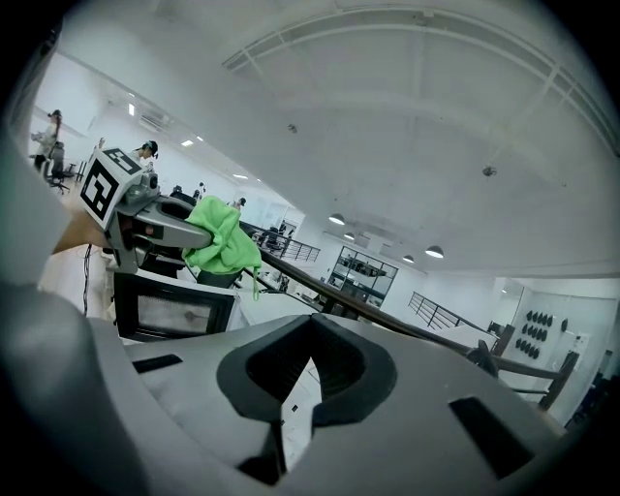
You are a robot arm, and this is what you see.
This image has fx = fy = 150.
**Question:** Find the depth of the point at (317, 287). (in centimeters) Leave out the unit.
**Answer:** 96.8

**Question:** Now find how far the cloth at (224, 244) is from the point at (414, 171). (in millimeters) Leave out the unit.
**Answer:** 4059

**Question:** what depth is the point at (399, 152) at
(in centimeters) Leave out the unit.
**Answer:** 255.6

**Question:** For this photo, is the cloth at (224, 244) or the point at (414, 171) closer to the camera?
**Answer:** cloth at (224, 244)

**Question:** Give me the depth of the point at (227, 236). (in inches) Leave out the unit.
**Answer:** 7.5

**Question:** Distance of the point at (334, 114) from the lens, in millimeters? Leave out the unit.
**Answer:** 2295

